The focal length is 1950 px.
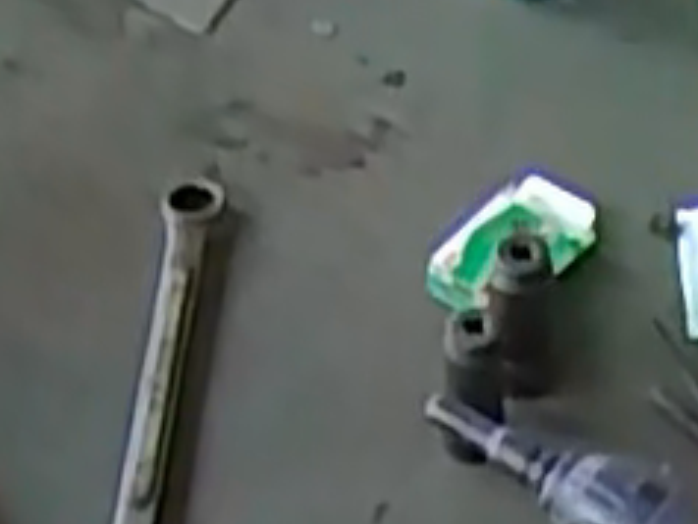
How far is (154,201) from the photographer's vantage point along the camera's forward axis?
1.423 meters

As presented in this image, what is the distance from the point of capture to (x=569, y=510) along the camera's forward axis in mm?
1004

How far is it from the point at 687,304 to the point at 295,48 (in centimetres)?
37.7

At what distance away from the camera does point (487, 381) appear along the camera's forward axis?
125.8 cm

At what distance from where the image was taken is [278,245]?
1.413 m

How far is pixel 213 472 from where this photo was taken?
4.269 ft

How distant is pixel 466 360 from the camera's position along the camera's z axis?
1.221 metres

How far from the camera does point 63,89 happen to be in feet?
5.012

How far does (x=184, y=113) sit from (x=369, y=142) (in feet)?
0.458

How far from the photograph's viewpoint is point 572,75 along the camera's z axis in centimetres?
152.4

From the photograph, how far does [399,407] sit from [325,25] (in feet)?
1.151

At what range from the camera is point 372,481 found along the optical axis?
4.251 feet

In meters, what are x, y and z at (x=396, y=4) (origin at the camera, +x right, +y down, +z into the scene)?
(0.038, -0.204, 1.554)

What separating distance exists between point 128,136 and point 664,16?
1.460 feet

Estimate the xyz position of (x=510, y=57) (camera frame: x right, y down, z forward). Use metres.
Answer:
(0.127, -0.161, 1.532)

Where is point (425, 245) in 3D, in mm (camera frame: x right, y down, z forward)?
(55, -12, 1406)
